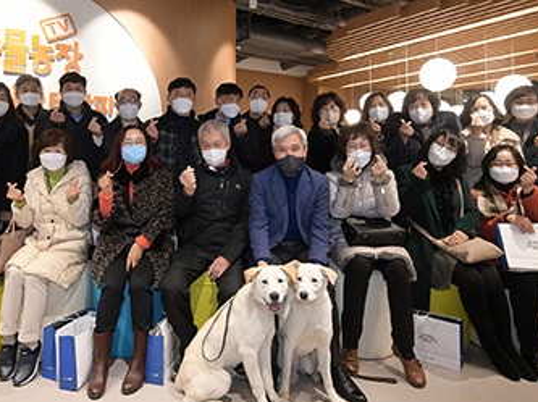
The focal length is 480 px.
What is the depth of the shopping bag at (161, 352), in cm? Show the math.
Edge pixels: (164, 319), (158, 385)
True size ≈ 38.0 cm
Apparent size = sqrt((164 - 158)^2 + (385 - 319)^2) = 66 px
Depth = focal length * true size / apparent size = 480 * 38.0 / 66 = 276.4 cm
